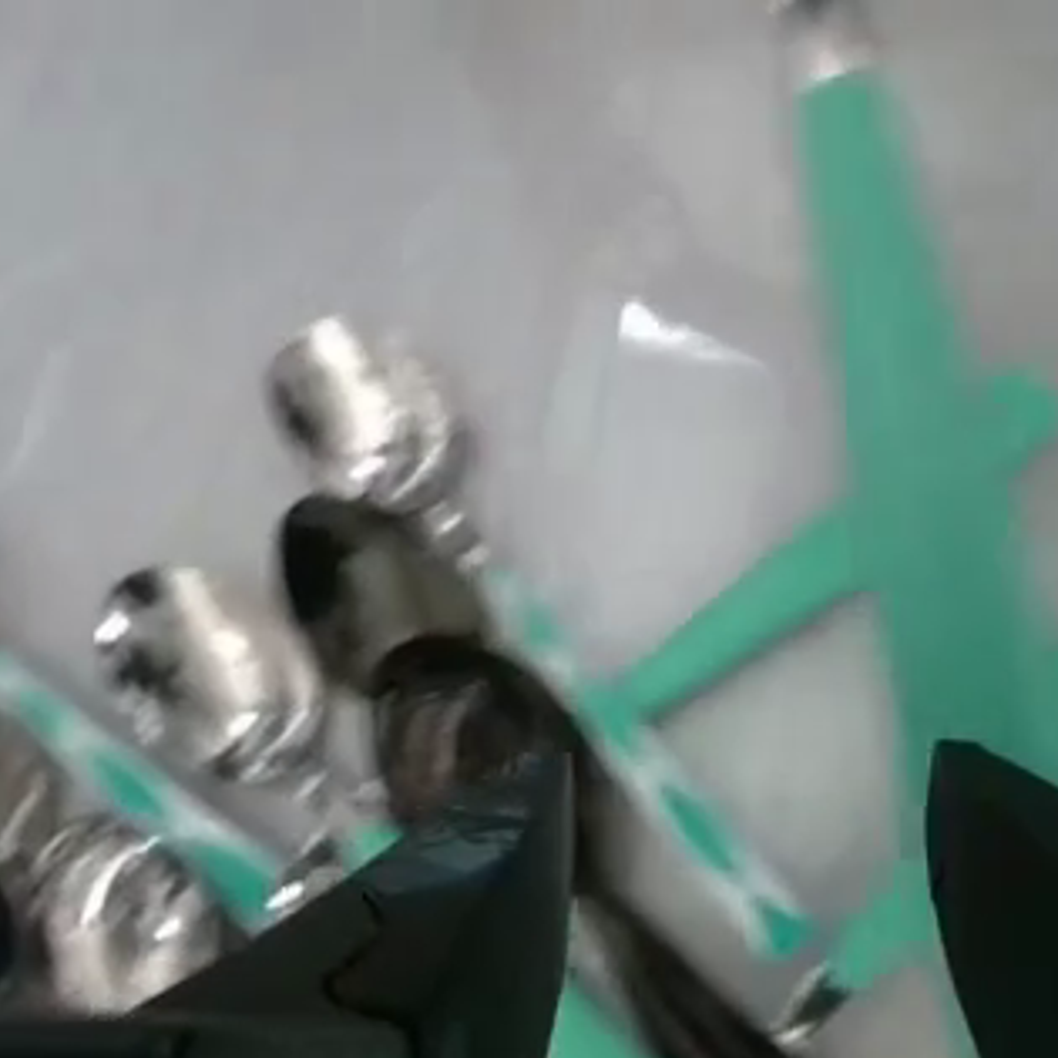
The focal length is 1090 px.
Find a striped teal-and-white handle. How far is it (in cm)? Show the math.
Position in the image: (747, 888)
Endpoints: (490, 569), (794, 949)
Span in the image = √((794 − 490)² + (949 − 569)²) = 487 px
Real span ≈ 10.0 cm
Depth = focal length × real span / span in the image = 1090 × 10.0 / 487 = 22.4 cm
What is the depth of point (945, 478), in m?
0.233
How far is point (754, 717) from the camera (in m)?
0.233
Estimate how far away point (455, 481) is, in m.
0.259
